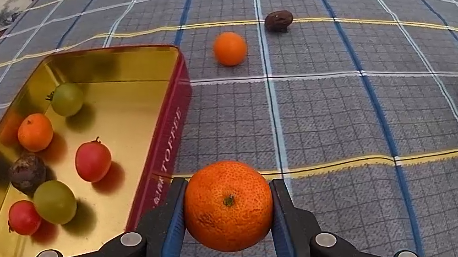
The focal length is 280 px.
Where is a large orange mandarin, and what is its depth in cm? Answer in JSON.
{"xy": [229, 206], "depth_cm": 9.0}
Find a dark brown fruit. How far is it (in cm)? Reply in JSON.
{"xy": [28, 173], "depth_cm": 20.4}
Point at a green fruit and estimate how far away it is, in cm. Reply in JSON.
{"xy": [56, 202], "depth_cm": 17.9}
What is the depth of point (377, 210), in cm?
18.1
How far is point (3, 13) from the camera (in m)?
1.15
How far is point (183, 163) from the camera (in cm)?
22.8
